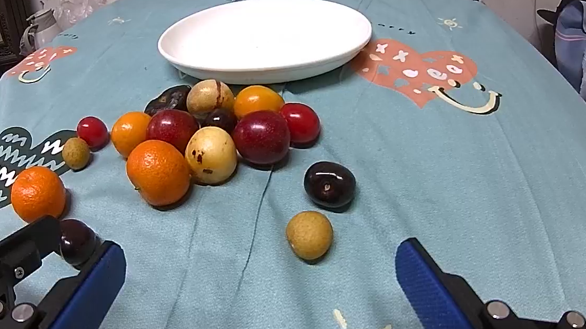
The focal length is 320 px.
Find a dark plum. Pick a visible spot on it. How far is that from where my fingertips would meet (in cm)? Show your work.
Where the fingertips would meet: pixel (265, 239), depth: about 12.9 cm
Dark plum: pixel (329, 184), depth: about 18.9 cm
Ahead = object depth - fingertip depth = 18.9 - 12.9 = 6.0 cm
Right of the fingertips: about 3.9 cm
Down from the fingertips: about -1.6 cm
Total distance = sqrt(ahead^2 + right^2 + down^2) = sqrt(6.0^2 + 3.9^2 + (-1.6)^2) = 7.3 cm
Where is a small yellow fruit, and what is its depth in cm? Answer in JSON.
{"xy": [309, 236], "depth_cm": 16.5}
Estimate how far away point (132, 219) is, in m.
0.203
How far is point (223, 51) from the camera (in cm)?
38.7
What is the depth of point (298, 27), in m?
0.424
